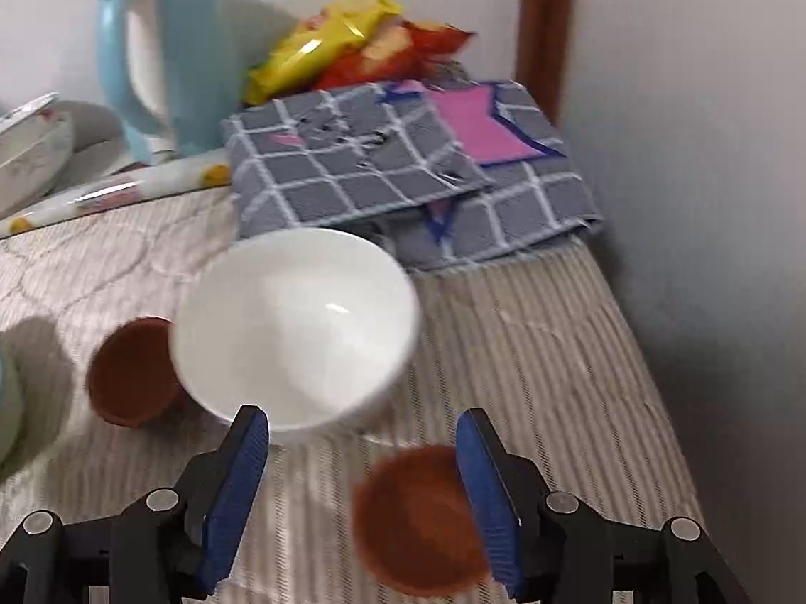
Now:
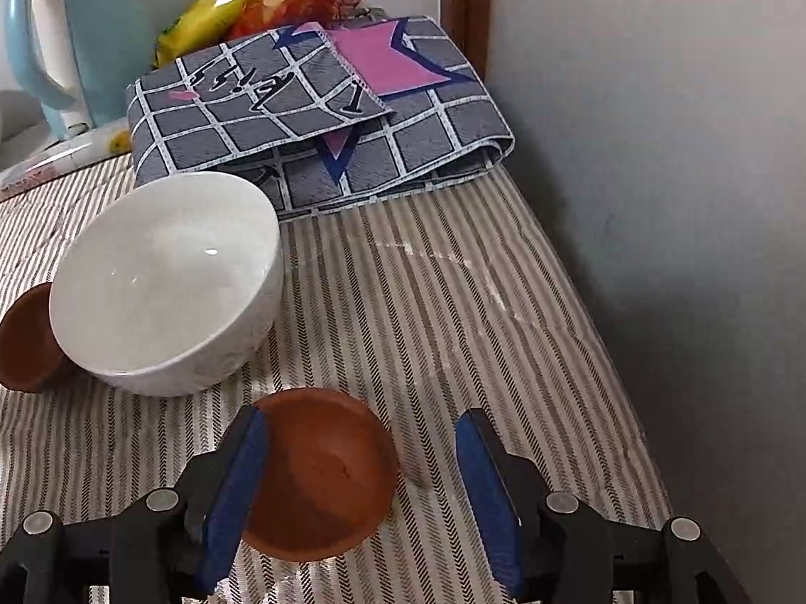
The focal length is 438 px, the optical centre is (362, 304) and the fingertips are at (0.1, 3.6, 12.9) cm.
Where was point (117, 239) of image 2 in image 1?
[246, 286]
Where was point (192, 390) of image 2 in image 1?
[307, 440]
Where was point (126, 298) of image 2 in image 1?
[253, 346]
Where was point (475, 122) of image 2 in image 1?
[567, 200]
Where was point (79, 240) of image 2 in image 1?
[193, 278]
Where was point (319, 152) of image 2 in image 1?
[423, 214]
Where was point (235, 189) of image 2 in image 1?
[363, 251]
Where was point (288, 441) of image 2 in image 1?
[406, 492]
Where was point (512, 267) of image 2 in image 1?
[595, 339]
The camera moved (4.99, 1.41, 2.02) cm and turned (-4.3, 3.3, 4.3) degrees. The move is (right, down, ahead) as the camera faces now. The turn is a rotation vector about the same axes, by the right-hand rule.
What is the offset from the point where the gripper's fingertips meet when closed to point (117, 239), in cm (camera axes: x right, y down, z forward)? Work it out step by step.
Match in image 1: (246, 286)
Lens distortion: too large to triangulate
Depth ~ 21.3 cm
Right of the camera ~ -13.6 cm
Down from the camera ~ -3.6 cm
From the fingertips = (right, down, depth) - fingertips = (-13.6, -3.6, 21.3) - (0.1, 3.6, 12.9) = (-13.7, -7.2, 8.4) cm
Is that point where the fingertips would close? no
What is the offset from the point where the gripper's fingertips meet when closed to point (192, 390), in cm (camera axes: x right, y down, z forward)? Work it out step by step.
Match in image 1: (307, 440)
Lens distortion: too large to triangulate
Depth ~ 18.3 cm
Right of the camera ~ -7.6 cm
Down from the camera ~ 3.8 cm
From the fingertips = (right, down, depth) - fingertips = (-7.6, 3.8, 18.3) - (0.1, 3.6, 12.9) = (-7.7, 0.2, 5.4) cm
Is that point where the fingertips would close? no
